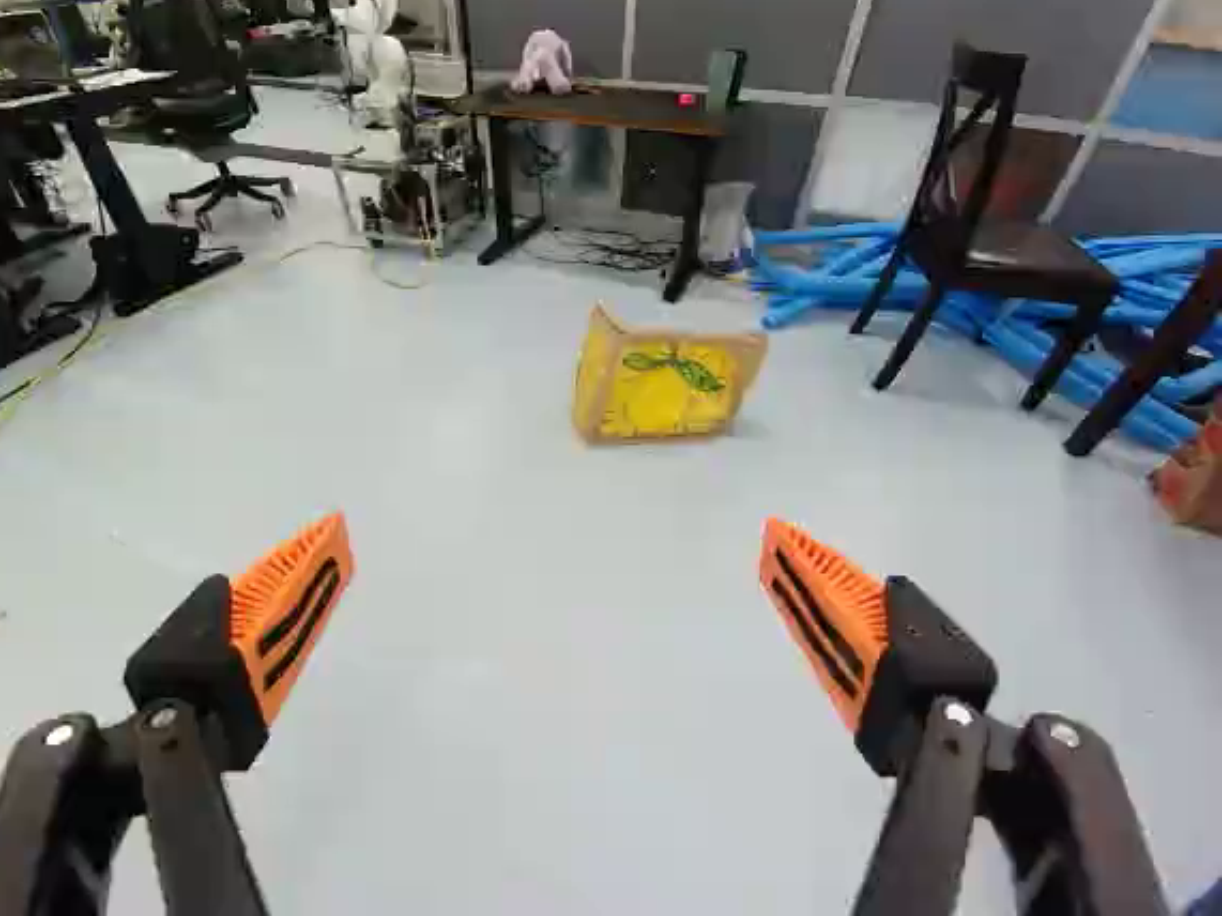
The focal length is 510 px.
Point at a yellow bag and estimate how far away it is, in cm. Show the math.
Position in the image: (664, 384)
Endpoints: (575, 372), (742, 399)
Apparent size = √((742 - 575)² + (399 - 372)²) = 169 px
Actual size ≈ 45.9 cm
Depth = focal length · actual size / apparent size = 510 · 45.9 / 169 = 138.5 cm
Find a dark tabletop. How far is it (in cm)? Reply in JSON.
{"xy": [591, 112], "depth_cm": 176.9}
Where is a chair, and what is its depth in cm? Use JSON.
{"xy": [998, 255], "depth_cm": 133.2}
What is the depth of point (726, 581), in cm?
110.6
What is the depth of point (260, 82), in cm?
589.0
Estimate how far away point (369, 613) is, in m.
1.046
